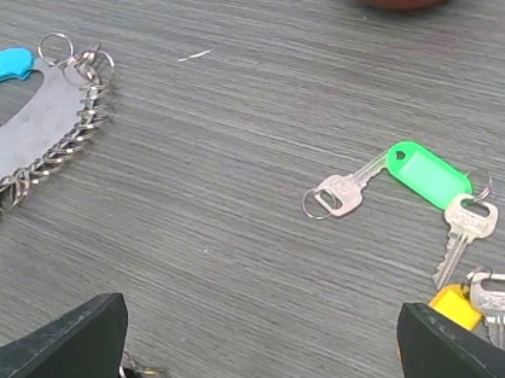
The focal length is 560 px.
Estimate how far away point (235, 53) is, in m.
0.360
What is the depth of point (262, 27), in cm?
36.6
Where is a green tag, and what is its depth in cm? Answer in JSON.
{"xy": [413, 165], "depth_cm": 29.0}
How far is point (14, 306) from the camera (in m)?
0.303
